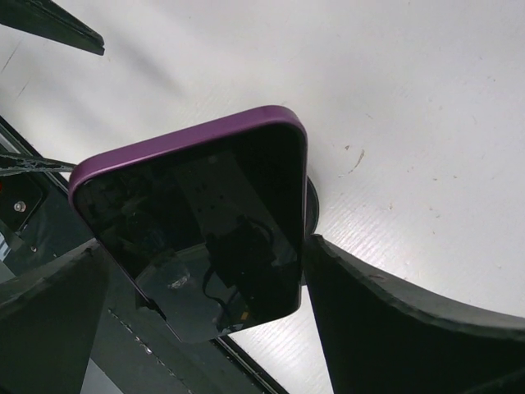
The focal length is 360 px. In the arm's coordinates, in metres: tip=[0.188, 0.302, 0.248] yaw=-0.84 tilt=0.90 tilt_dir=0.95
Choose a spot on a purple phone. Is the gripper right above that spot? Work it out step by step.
Purple phone: pixel (189, 200)
Going straight down, the gripper lands at: (208, 242)
Gap right in the picture ≈ 0.003 m
Gap up in the picture ≈ 0.019 m
Picture right, in the arm's axes = (cos(yaw), sin(yaw)) = (cos(-0.84), sin(-0.84)) = (0.667, -0.745)
Picture up, in the arm's axes = (-sin(yaw), cos(yaw)) = (0.745, 0.667)
Move = gap right × picture right + gap up × picture up = 0.003 × (0.667, -0.745) + 0.019 × (0.745, 0.667) = (0.016, 0.010) m
New position = tip + move = (0.188, 0.302) + (0.016, 0.010) = (0.204, 0.312) m
Distance to move = √(0.016² + 0.010²) = 0.019 m
Lined up (within 0.02 m)? 0.019 < 0.02, so yes
